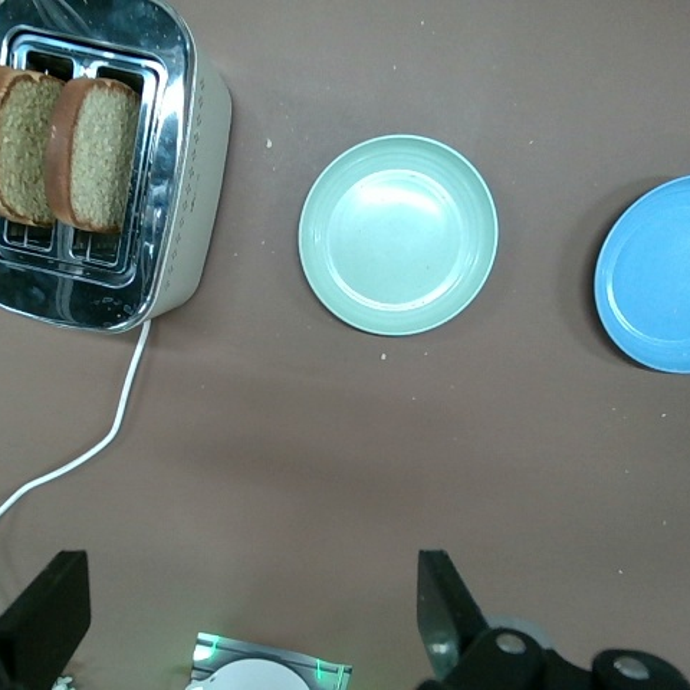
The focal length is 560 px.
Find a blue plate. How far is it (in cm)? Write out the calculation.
Position in the image: (679, 275)
Edge pixels: (669, 181), (669, 373)
Size in the image = 373 - 181 = 192 px
Actual size ~ 19.2 cm
Depth = focal length * actual size / size in the image = 560 * 19.2 / 192 = 56.0 cm
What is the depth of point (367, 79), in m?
0.551
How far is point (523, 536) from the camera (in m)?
0.637
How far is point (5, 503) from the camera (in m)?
0.663
